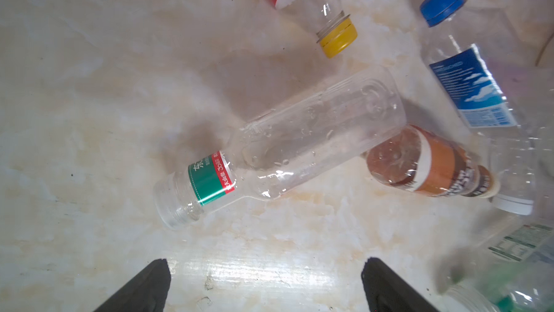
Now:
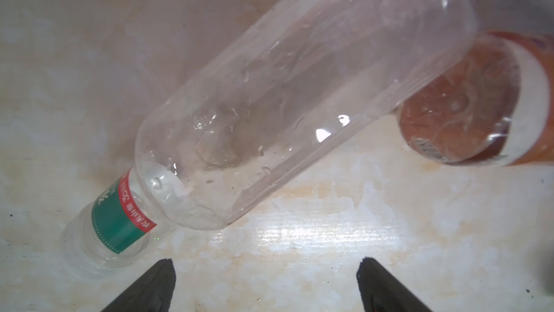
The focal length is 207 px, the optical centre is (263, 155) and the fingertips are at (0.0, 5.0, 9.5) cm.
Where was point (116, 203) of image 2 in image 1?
[211, 171]
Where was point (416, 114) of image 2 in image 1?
[376, 157]
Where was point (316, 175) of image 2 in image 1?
[314, 187]
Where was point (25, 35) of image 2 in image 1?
[147, 50]
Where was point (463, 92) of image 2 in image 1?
[399, 149]
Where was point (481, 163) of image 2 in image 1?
[405, 185]
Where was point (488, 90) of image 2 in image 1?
[409, 150]
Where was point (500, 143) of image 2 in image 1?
[413, 174]
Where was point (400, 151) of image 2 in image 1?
[364, 181]
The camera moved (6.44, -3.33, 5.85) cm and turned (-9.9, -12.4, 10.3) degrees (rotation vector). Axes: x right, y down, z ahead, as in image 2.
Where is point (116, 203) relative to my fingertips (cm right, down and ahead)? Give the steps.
Match in image 1: (211, 171)
Lens distortion: small
Without the rotation = (211, 171) rotated by (9.9, 12.4, -10.3) degrees = (257, 140)
Disparity in x = 257 - 116 = 141 px
Pixels from centre = 257 - 263 = -6 px
Depth = (focal length × move right - pixels from centre × move ahead) / disparity = (207 × 6.44 - (-6) × 5.85) / 141 = (1333.08 - (-35.1)) / 141 = 1368.18 / 141 = 9.7 cm
Right of the camera ≈ -6.9 cm
Down from the camera ≈ 2.1 cm
Offset = (right, down, depth) - fingertips = (-6.9, 2.1, 9.7) - (0.0, 5.0, 9.5) = (-6.9, -2.9, 0.2) cm
If I closed now, would that point be between the fingertips? no
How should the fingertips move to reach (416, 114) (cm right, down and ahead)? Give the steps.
Match in image 1: (376, 157)
Lens distortion: small
Without the rotation = (376, 157) rotated by (9.9, 12.4, -10.3) degrees = (441, 89)
Disparity in x = 441 - 416 = 25 px
Pixels from centre = 441 - 263 = 178 px
Depth = (focal length × move right - pixels from centre × move ahead) / disparity = (207 × 6.44 - 178 × 5.85) / 25 = (1333.08 - 1041.3) / 25 = 291.78 / 25 = 11.7 cm
Right of the camera = (x - centre x) × depth / focal length = (416 - 263) × 11.7 / 207 = 8.6 cm
Down from the camera = (y - centre y) × depth / focal length = (114 - 155) × 11.7 / 207 = -2.3 cm
Offset = (right, down, depth) - fingertips = (8.6, -2.3, 11.7) - (0.0, 5.0, 9.5) = (8.6, -7.3, 2.2) cm
If I closed now, would that point be between the fingertips? no
